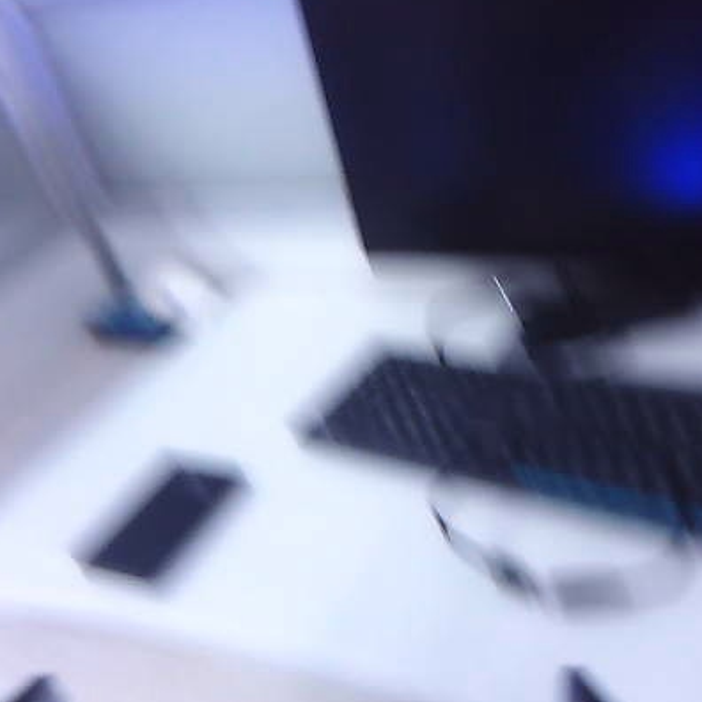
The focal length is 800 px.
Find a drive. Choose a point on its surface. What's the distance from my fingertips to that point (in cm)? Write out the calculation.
Where the fingertips would meet: pixel (317, 685), depth ≈ 9.6 cm
Drive: pixel (162, 520), depth ≈ 63.2 cm
Ahead = object depth - fingertip depth = 63.2 - 9.6 = 53.6 cm
Right of the fingertips ≈ -17.2 cm
Down from the fingertips ≈ 7.9 cm
Straight-line distance = √(ahead² + right² + down²) = √(53.6² + (-17.2)² + 7.9²) = 56.8 cm
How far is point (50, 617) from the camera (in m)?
0.66
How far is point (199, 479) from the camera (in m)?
0.67
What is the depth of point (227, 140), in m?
0.88
